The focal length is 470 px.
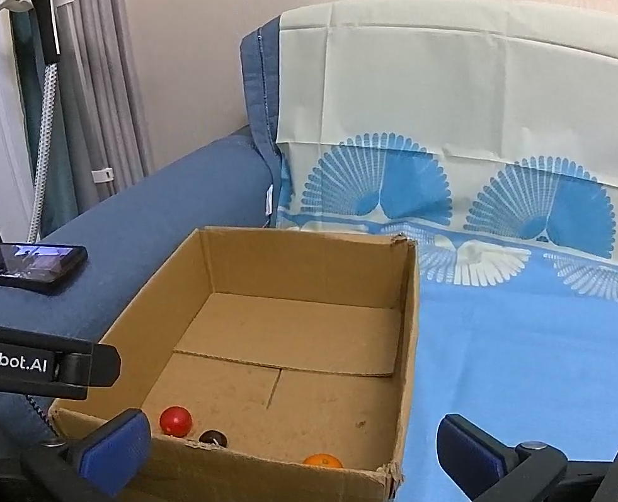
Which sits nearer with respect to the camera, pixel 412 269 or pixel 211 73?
pixel 412 269

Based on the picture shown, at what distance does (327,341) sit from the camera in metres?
0.555

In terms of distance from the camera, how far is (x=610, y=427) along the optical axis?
42.0 cm

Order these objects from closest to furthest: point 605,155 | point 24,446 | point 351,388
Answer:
point 24,446
point 351,388
point 605,155

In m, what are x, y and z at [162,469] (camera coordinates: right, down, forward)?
(-0.112, 0.165, 0.320)

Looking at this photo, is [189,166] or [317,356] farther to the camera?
[189,166]

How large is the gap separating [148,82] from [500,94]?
2.885ft

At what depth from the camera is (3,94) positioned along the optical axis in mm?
984

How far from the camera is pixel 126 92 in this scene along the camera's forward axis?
43.79 inches

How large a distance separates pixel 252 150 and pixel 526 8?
55.9 centimetres

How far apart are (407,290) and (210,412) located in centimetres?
26.2

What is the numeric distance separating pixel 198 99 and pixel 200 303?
695 mm

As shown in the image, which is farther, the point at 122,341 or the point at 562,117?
the point at 562,117

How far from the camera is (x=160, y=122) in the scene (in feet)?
3.919

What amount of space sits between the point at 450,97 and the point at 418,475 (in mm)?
591

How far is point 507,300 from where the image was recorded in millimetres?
639

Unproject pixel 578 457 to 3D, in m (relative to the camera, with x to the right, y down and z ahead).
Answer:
(0.282, 0.203, 0.394)

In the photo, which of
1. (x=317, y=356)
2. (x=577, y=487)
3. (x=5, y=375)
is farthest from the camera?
(x=317, y=356)

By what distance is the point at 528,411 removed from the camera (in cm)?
46.2

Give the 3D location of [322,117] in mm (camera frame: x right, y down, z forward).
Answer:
(24, -239, 822)

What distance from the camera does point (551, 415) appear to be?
45.0 centimetres

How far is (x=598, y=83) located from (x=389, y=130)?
0.376 metres

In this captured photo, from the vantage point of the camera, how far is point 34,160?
0.974m
